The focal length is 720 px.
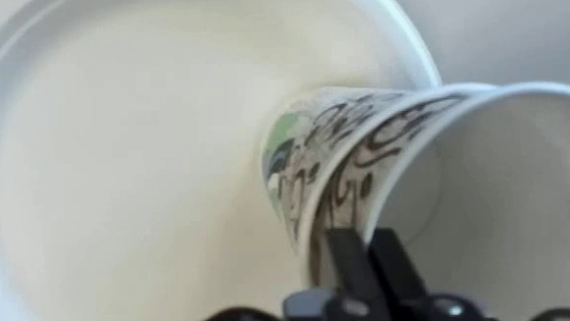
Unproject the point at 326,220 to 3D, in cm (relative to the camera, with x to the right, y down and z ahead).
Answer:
(1.0, 1.5, 18.2)

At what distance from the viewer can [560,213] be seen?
20.6 centimetres

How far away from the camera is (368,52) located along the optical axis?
0.299m

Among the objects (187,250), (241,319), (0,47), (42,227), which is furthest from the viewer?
(187,250)

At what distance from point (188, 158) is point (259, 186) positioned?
0.033 m

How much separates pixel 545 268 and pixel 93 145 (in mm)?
174

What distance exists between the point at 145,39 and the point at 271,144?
6.5 cm

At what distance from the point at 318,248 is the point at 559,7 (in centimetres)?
20.7

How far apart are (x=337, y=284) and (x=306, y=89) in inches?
6.56

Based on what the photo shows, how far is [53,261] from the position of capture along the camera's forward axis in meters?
0.293

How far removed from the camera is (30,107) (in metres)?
0.274

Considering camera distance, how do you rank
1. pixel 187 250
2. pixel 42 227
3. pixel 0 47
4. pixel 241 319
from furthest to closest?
pixel 187 250 > pixel 42 227 > pixel 0 47 > pixel 241 319

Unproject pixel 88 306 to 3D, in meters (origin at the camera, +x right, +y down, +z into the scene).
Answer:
(-0.085, 0.063, 0.302)

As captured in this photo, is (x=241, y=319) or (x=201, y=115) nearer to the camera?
(x=241, y=319)

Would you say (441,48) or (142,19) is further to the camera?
(441,48)

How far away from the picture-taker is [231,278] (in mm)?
317

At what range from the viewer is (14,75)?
268mm

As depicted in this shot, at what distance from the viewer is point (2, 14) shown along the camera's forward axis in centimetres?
25.1

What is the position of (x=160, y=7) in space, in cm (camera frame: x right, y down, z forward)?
(-4.8, -5.9, 27.6)

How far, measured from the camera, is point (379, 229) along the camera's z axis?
167mm

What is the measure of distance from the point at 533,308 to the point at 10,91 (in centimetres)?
19.8

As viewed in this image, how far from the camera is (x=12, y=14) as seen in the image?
253 millimetres

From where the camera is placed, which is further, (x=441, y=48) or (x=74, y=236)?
(x=441, y=48)
